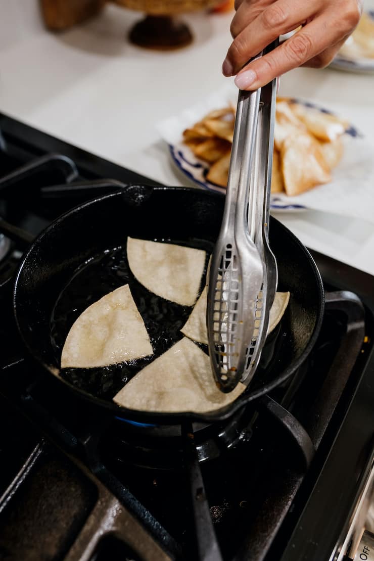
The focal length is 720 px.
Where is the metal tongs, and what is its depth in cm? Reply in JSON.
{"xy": [243, 245], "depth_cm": 55.0}
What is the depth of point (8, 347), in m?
0.62
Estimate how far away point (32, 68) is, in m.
1.03
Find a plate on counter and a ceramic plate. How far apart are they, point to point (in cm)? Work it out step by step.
Plate on counter: at (278, 199), depth ≈ 77.6 cm
Ceramic plate: at (201, 168), depth ≈ 81.7 cm
Offset across the image ≈ 9.0 cm
Depth offset = 81.7 − 77.6 = 4.1 cm
Straight-line distance = √(offset across the image² + depth offset²) = √(9.0² + 4.1²) = 9.9 cm
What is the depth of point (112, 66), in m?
1.05
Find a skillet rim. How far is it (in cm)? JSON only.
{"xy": [156, 415], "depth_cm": 50.1}
